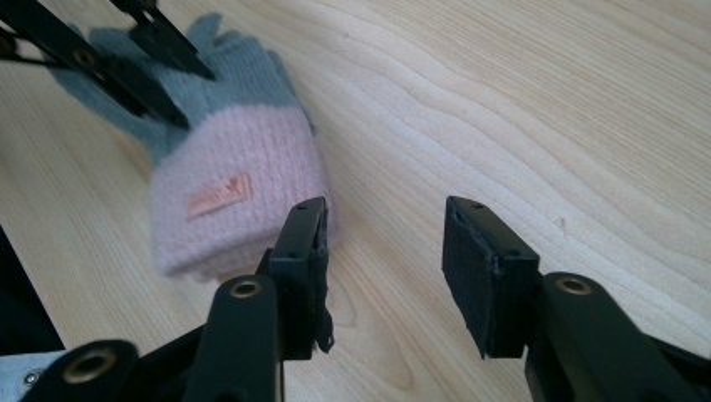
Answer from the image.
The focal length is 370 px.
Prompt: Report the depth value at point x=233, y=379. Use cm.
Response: 4.9

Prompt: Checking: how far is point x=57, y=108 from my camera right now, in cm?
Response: 24.8

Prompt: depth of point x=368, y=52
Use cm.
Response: 22.3

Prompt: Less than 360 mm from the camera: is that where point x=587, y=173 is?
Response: yes

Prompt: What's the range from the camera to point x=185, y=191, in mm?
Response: 161

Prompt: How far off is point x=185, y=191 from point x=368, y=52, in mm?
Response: 135

